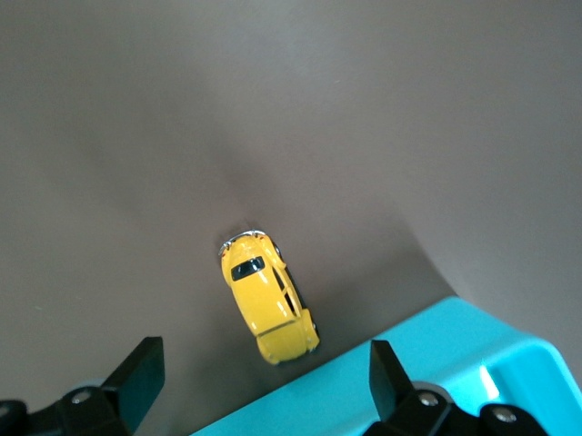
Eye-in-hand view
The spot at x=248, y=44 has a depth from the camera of 26.4 cm.
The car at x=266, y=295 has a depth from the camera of 26.0 cm.
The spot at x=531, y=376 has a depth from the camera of 23.3 cm.
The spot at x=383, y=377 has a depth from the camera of 12.5 cm.
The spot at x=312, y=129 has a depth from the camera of 27.1 cm.
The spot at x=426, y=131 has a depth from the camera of 27.0 cm.
